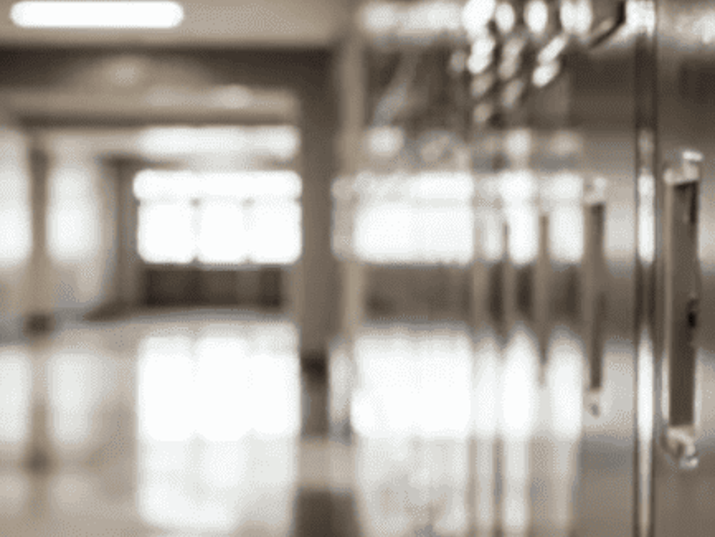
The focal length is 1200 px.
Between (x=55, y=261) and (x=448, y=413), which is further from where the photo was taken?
(x=55, y=261)

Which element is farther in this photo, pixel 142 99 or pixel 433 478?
pixel 142 99

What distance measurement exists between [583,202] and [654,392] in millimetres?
392

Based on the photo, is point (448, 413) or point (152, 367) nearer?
point (448, 413)

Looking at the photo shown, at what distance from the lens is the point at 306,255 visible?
1341cm

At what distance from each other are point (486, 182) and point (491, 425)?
0.49m

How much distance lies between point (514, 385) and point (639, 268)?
94 centimetres

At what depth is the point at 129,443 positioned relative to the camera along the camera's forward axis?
7.75m

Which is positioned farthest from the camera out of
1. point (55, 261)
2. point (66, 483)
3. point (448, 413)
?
point (55, 261)

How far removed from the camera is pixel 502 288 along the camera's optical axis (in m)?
2.26

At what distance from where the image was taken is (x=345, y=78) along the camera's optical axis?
11648 millimetres

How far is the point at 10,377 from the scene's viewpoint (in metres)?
12.4

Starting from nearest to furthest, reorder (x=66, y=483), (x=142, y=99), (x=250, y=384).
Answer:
(x=66, y=483), (x=250, y=384), (x=142, y=99)

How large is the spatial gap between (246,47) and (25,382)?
435cm

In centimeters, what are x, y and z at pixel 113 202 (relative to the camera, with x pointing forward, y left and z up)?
(2834, 568, 153)

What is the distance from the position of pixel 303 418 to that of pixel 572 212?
7363 millimetres

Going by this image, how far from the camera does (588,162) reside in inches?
55.3

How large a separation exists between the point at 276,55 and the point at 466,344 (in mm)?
11019

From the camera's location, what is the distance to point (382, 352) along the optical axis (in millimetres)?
5291

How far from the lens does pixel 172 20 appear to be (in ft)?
33.2

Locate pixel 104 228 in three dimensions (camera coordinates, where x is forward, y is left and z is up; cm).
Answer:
(2699, 560, 87)

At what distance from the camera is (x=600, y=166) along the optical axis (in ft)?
4.40

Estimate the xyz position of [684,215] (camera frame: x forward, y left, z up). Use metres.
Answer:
(1.01, -0.28, 0.05)
